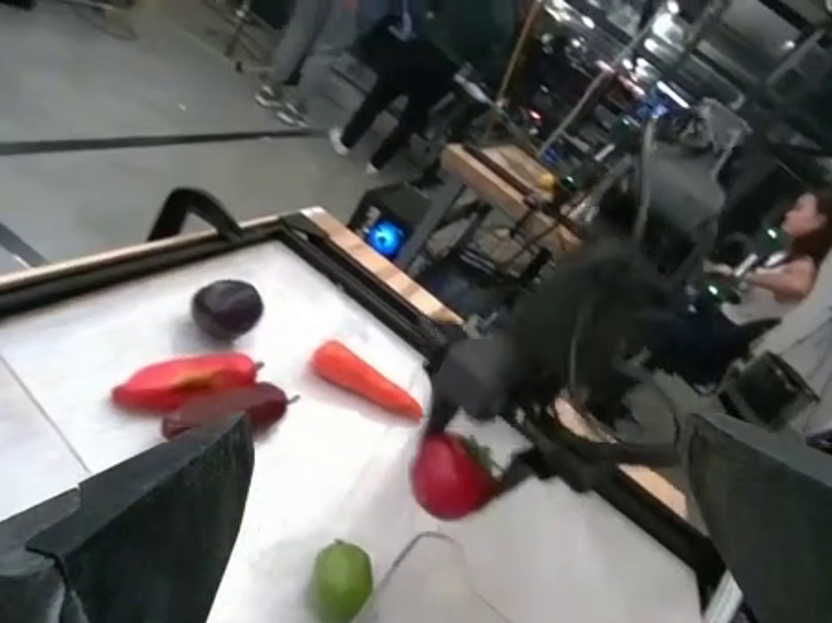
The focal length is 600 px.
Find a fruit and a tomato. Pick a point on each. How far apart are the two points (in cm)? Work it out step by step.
Fruit: pixel (344, 579), depth ≈ 42.9 cm
Tomato: pixel (454, 485), depth ≈ 42.3 cm
Offset in the image plane ≈ 10.5 cm
Depth offset = 42.9 - 42.3 = 0.6 cm
Total distance = √(offset in the image plane² + depth offset²) = √(10.5² + 0.6²) = 10.5 cm
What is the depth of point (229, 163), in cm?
330.5
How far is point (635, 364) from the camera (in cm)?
35.8
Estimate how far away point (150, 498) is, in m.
0.073
